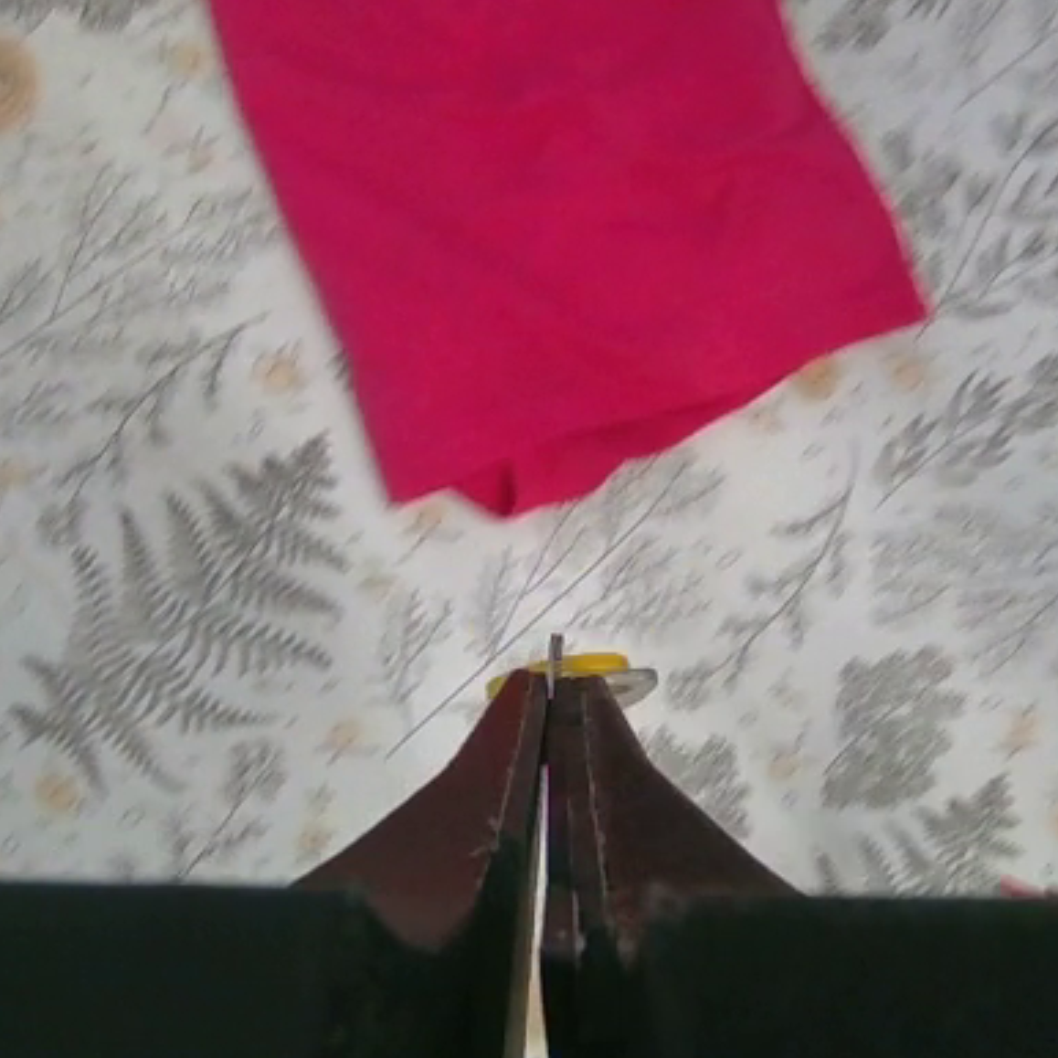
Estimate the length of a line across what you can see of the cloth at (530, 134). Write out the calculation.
Actual size ≈ 21.6 cm
Endpoints: (290, 227), (791, 34)
Size in the image = √((791 - 290)² + (227 - 34)²) = 537 px
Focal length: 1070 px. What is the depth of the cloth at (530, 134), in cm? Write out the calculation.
Distance from the camera = focal length × actual size / size in the image = 1070 × 21.6 / 537 = 43.0 cm
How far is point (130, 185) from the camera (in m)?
0.413
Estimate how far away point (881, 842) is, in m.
0.418
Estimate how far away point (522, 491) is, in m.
0.403
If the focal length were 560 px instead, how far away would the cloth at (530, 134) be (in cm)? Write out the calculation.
Distance from the camera = focal length × actual size / size in the image = 560 × 21.6 / 537 = 22.5 cm
